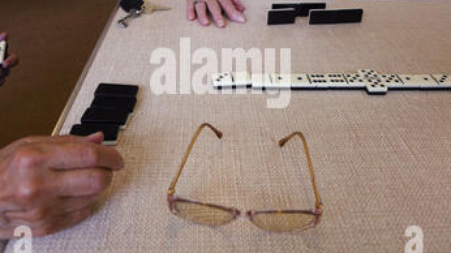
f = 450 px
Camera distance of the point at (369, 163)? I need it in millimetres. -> 448 millimetres
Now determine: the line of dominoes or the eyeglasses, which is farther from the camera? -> The line of dominoes
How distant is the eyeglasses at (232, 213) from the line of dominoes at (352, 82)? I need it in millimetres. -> 249 millimetres
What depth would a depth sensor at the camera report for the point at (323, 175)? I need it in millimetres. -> 439 millimetres
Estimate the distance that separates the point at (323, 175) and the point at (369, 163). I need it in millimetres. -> 49 millimetres
